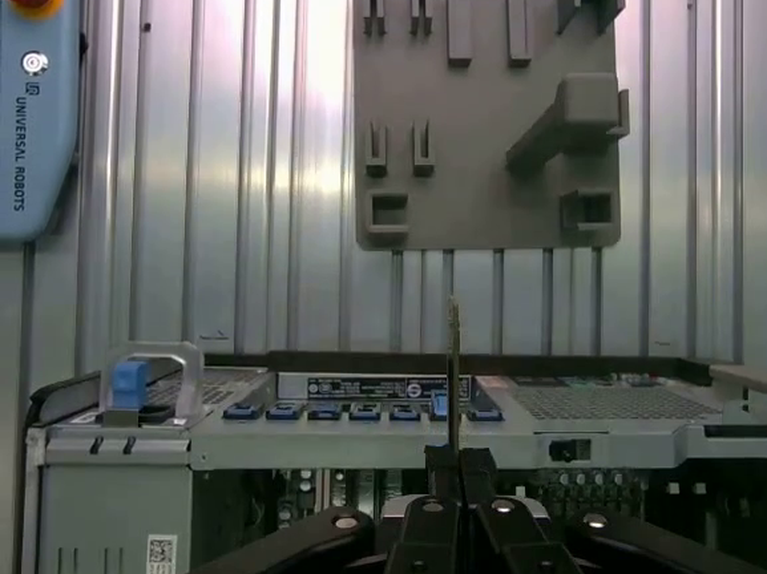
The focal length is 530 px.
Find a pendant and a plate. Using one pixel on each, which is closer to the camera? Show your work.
Pendant: pixel (33, 76), depth ≈ 36.3 cm
Plate: pixel (485, 197), depth ≈ 40.9 cm
Compare the depths: 36.3 < 40.9
Closer: pendant
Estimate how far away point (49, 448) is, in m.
0.229
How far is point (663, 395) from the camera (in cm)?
33.1
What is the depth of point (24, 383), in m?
0.388
